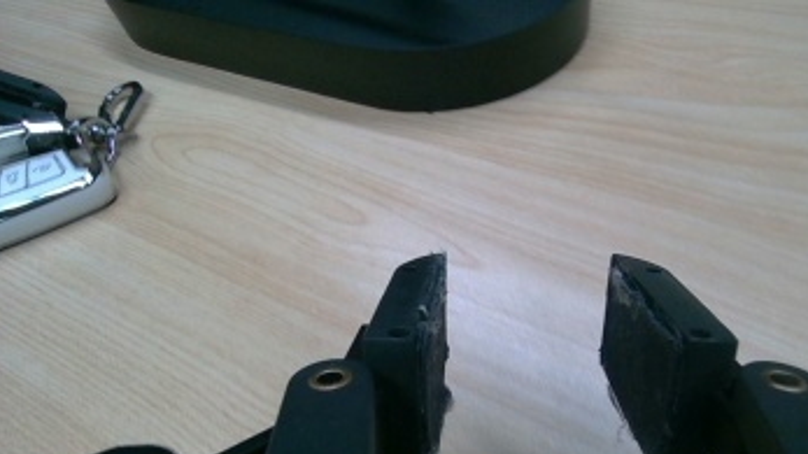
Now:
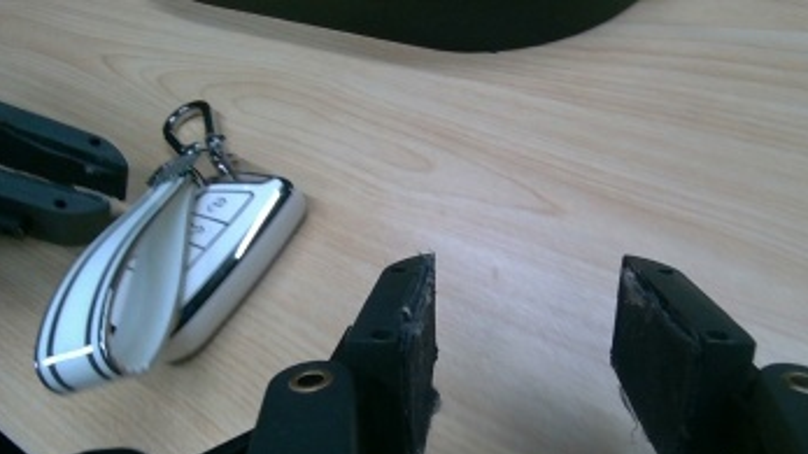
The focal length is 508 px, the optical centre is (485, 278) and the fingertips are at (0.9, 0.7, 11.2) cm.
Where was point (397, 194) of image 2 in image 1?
[331, 245]
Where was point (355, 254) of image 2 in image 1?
[288, 303]
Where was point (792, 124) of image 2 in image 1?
[687, 187]
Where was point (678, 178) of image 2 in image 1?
[586, 235]
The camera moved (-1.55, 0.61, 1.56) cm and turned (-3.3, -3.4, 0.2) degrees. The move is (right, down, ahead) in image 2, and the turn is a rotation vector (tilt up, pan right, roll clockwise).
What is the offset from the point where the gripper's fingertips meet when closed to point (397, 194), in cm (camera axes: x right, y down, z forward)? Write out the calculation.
Match in image 1: (331, 245)
Lens distortion: small
Without the rotation = (331, 245) rotated by (3.3, 3.4, -0.2) degrees = (362, 217)
Disparity in x = 362 - 397 = -35 px
Pixels from centre = 362 - 485 = -123 px
Depth = (focal length * move right - pixels from centre * move ahead) / disparity = (508 * (-1.55) - (-123) * 1.56) / (-35) = (-787.4 - (-191.88)) / (-35) = -595.52 / (-35) = 17.0 cm
Right of the camera = (x - centre x) * depth / focal length = (397 - 485) * 17.0 / 508 = -2.9 cm
Down from the camera = (y - centre y) * depth / focal length = (194 - 278) * 17.0 / 508 = -2.8 cm
From the fingertips = (right, down, depth) - fingertips = (-2.9, -2.8, 17.0) - (0.9, 0.7, 11.2) = (-3.8, -3.5, 5.8) cm
Between the fingers? no
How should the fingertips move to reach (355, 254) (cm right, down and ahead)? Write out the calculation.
Match in image 1: (288, 303)
Lens distortion: small
Without the rotation = (288, 303) rotated by (3.3, 3.4, -0.2) degrees = (322, 274)
Disparity in x = 322 - 355 = -33 px
Pixels from centre = 322 - 485 = -163 px
Depth = (focal length * move right - pixels from centre * move ahead) / disparity = (508 * (-1.55) - (-163) * 1.56) / (-33) = (-787.4 - (-254.28)) / (-33) = -533.12 / (-33) = 16.2 cm
Right of the camera = (x - centre x) * depth / focal length = (355 - 485) * 16.2 / 508 = -4.1 cm
Down from the camera = (y - centre y) * depth / focal length = (254 - 278) * 16.2 / 508 = -0.8 cm
From the fingertips = (right, down, depth) - fingertips = (-4.1, -0.8, 16.2) - (0.9, 0.7, 11.2) = (-5.0, -1.5, 5.0) cm
Between the fingers? no
